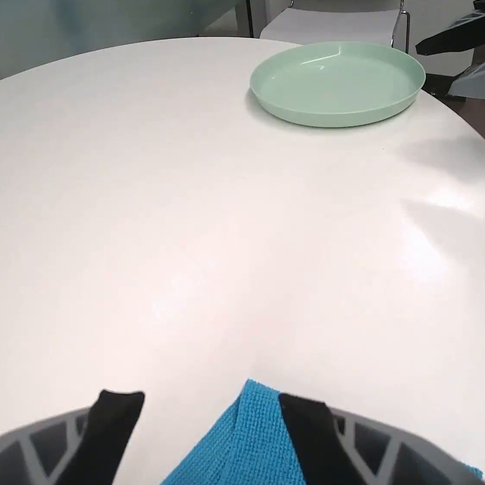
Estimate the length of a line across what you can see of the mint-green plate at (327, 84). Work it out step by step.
Real span ≈ 18.2 cm
Edge pixels: (251, 88), (424, 80)
Span in pixels = √((424 − 251)² + (88 − 80)²) = 173 px
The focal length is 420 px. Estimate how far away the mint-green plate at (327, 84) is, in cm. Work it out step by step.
Distance from the camera = focal length × real span ÷ span in pixels = 420 × 18.2 ÷ 173 = 44.2 cm
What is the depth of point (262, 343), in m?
0.26
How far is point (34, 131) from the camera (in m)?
0.51
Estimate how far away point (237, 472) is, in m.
0.20
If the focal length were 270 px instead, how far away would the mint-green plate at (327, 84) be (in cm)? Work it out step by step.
Distance from the camera = focal length × real span ÷ span in pixels = 270 × 18.2 ÷ 173 = 28.4 cm
